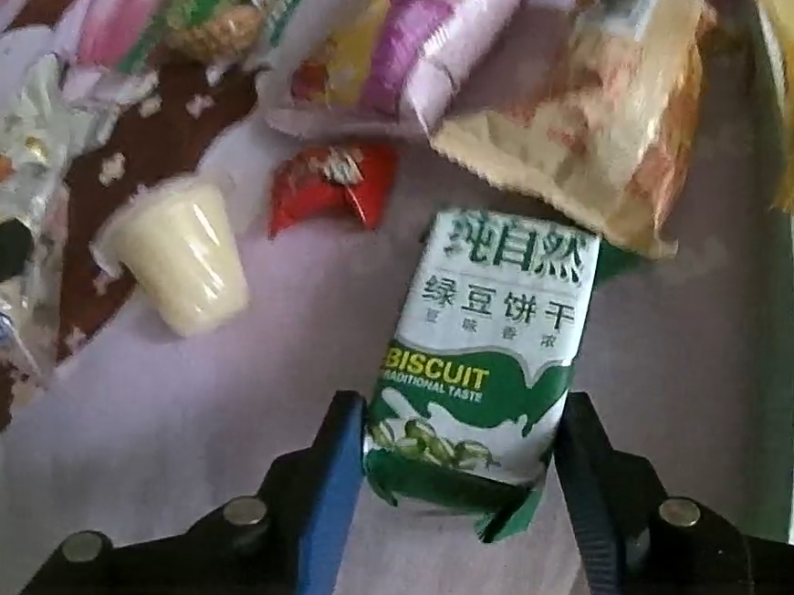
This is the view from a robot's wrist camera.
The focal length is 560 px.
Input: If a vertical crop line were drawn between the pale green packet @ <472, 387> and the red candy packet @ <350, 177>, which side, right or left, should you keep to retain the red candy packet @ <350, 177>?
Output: Left
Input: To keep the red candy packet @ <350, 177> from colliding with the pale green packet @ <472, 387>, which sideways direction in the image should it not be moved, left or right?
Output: Right
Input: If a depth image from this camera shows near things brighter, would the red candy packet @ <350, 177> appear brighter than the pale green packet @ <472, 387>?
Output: No
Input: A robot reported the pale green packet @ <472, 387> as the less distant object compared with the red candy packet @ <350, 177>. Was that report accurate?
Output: Yes
